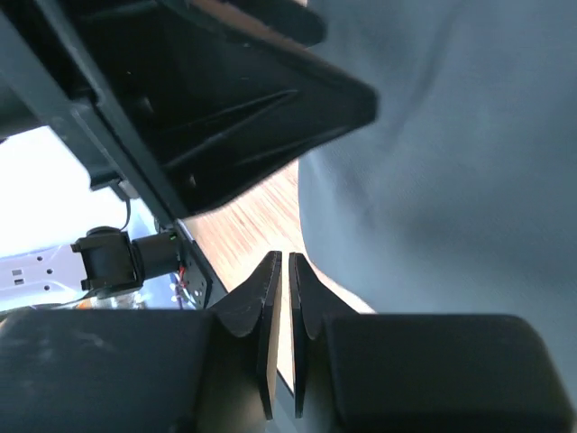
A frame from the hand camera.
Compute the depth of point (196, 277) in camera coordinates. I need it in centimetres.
Approx. 49 cm
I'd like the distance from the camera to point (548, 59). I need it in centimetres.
Approx. 12 cm
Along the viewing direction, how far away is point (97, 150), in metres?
Approx. 0.10 m
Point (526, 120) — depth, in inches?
Approx. 5 in
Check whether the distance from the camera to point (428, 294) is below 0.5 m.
Yes
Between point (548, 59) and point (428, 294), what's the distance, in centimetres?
Approx. 12 cm
